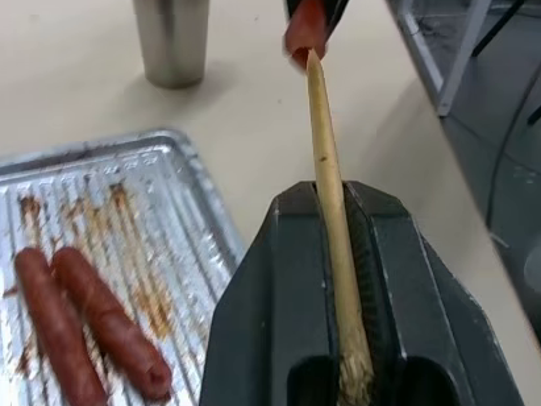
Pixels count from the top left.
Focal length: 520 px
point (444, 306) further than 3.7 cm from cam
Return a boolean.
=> true
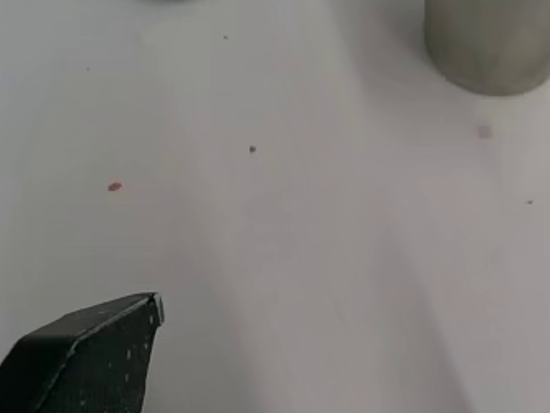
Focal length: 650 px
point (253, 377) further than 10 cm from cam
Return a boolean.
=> true
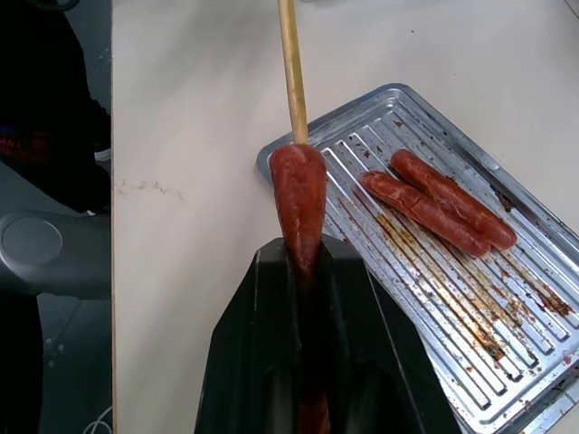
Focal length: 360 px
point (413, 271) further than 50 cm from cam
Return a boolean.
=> false
